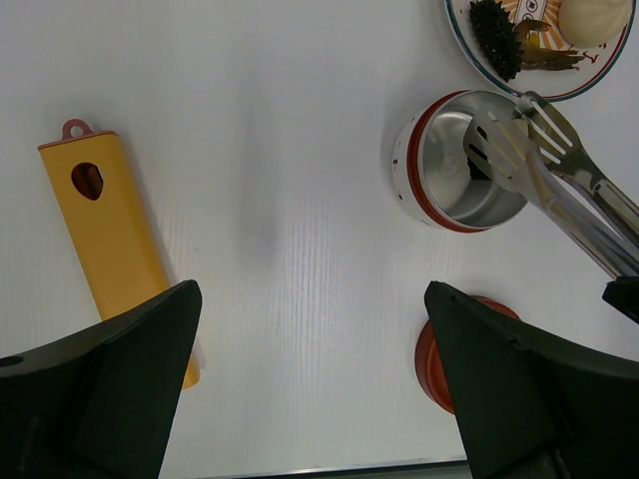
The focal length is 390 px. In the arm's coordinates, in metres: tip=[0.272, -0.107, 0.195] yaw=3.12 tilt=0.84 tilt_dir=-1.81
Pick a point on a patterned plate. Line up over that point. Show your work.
Patterned plate: pixel (557, 85)
Where the gripper would land: (268, 254)
Offset right in the image ≈ 0.268 m
Offset up in the image ≈ 0.159 m
Image right, in the arm's axes = (cos(yaw), sin(yaw)) = (cos(3.12), sin(3.12)) = (-1.000, 0.022)
Image up, in the arm's axes = (-sin(yaw), cos(yaw)) = (-0.022, -1.000)
Move = offset right · image right + offset up · image up = 0.268 · (-1.000, 0.022) + 0.159 · (-0.022, -1.000) = (-0.271, -0.153) m
Target = tip + move = (0.272, -0.107) + (-0.271, -0.153) = (0.001, -0.260) m
Distance to move = √((-0.271)² + (-0.153)²) = 0.311 m
Lined up to begin with (within 0.02 m)? 0.311 ≥ 0.02, so no
